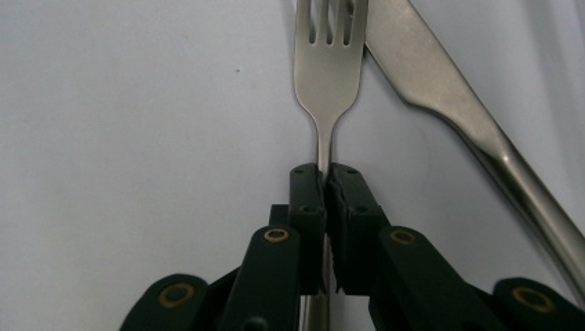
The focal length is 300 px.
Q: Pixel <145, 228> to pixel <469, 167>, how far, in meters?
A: ~0.119 m
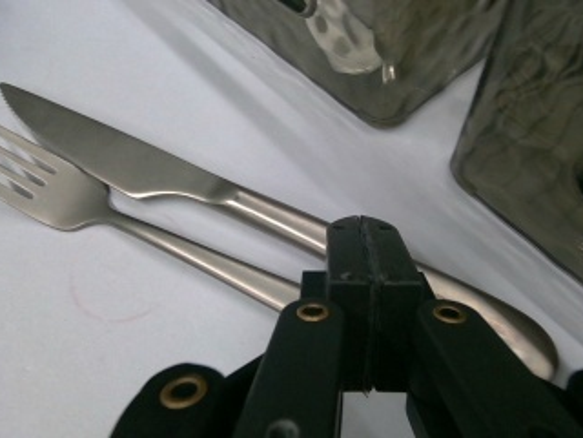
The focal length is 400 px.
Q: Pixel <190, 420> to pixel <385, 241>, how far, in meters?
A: ~0.053 m
